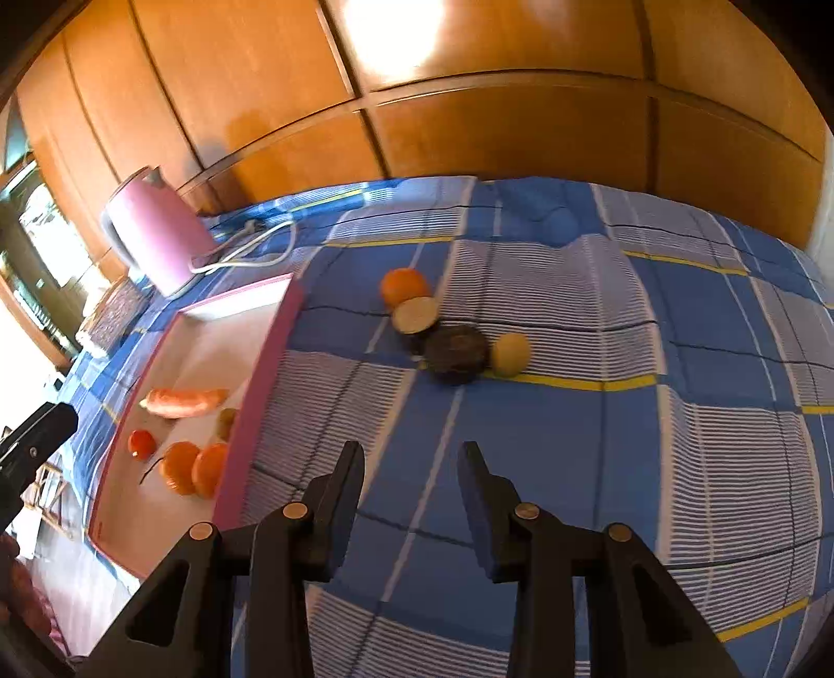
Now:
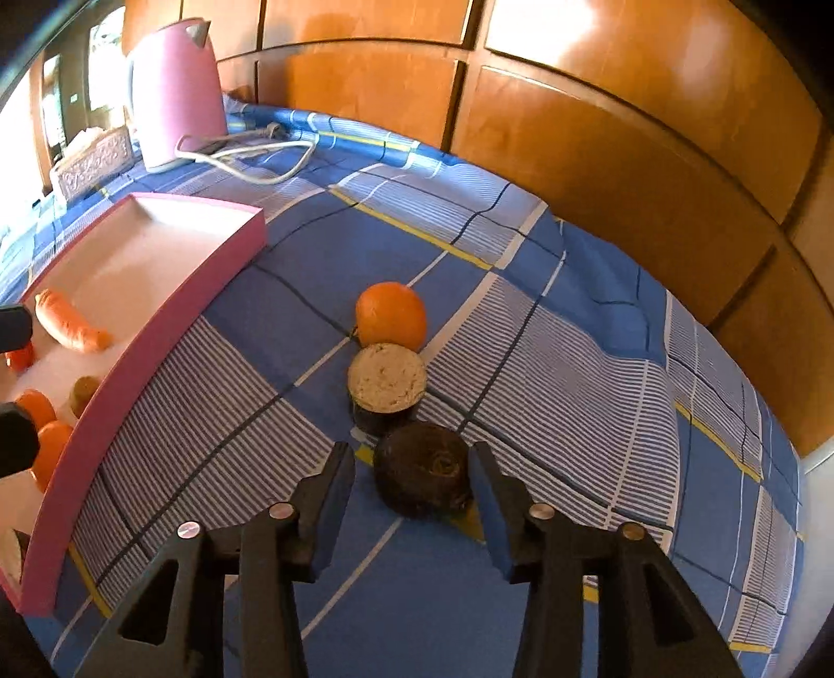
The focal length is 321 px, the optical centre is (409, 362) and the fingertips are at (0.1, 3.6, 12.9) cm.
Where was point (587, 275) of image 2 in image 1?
[521, 206]
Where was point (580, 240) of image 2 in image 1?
[508, 187]
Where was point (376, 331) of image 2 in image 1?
[399, 298]
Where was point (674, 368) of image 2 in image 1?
[618, 231]
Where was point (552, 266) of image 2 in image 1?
[494, 214]
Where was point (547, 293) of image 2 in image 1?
[498, 233]
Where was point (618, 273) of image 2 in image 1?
[544, 192]
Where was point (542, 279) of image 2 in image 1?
[491, 226]
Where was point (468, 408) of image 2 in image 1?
[475, 317]
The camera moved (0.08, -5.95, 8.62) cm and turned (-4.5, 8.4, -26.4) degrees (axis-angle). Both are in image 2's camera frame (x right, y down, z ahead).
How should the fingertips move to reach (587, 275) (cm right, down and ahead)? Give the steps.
In image 1: (521, 206)
Lens distortion: too large to triangulate
Depth: about 23.3 cm
Right of the camera: about 14.9 cm
Down from the camera: about -7.4 cm
From the fingertips = (right, down, depth) - fingertips = (14.9, -7.4, 23.3) - (0.1, 3.6, 12.9) = (14.8, -11.0, 10.4) cm
Is that point where the fingertips would close? no
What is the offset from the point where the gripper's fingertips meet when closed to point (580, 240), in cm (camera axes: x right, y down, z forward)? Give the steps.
In image 1: (508, 187)
Lens distortion: too large to triangulate
Depth: about 26.3 cm
Right of the camera: about 16.5 cm
Down from the camera: about -11.9 cm
From the fingertips = (right, down, depth) - fingertips = (16.5, -11.9, 26.3) - (0.1, 3.6, 12.9) = (16.4, -15.5, 13.4) cm
Is that point where the fingertips would close? no
